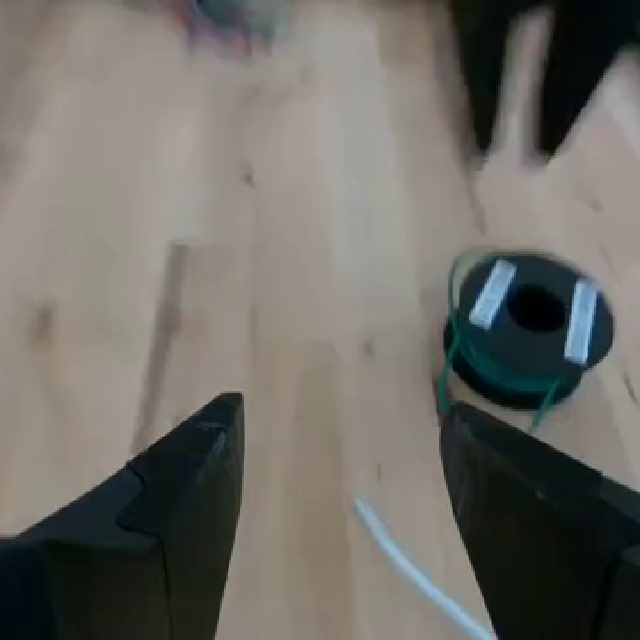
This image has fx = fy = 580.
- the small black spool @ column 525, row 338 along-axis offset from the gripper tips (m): 0.134
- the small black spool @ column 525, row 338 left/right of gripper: right
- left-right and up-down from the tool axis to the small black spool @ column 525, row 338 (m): right by 0.089 / down by 0.038
